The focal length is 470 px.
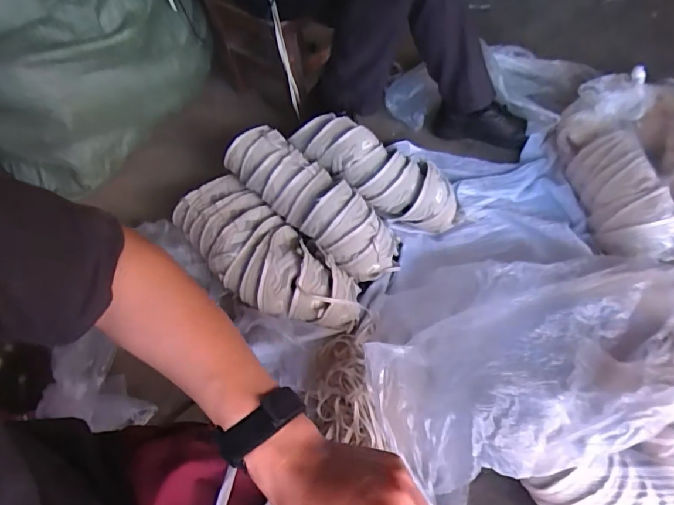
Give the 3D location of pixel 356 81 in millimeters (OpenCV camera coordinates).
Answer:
(40, -350, 962)

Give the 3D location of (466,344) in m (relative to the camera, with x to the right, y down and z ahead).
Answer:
(0.209, 0.147, 0.755)

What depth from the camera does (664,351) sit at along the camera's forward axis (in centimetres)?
70.7

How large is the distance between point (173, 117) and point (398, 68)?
0.596 metres

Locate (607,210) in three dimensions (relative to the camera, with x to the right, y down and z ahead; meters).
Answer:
(0.547, -0.086, 0.950)

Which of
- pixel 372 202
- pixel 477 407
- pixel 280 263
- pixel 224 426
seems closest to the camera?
pixel 224 426

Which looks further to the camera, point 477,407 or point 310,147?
point 310,147

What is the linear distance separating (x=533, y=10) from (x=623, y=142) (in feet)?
1.619

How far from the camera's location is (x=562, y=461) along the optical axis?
632mm

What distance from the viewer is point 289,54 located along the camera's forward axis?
38.74 inches

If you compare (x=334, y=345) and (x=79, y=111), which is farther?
(x=79, y=111)

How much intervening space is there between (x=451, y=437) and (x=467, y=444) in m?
0.023

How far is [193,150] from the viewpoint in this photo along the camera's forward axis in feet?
3.836

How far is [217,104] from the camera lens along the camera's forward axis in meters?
1.222

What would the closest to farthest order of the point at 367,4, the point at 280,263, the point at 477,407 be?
the point at 477,407 < the point at 367,4 < the point at 280,263

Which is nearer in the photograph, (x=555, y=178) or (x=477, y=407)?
(x=477, y=407)

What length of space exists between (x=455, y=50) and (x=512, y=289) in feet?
1.575

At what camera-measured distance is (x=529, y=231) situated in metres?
1.010

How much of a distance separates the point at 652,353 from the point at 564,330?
0.426 feet

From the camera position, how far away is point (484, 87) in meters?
1.004

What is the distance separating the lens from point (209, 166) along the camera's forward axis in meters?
1.193

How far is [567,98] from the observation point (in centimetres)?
111.4
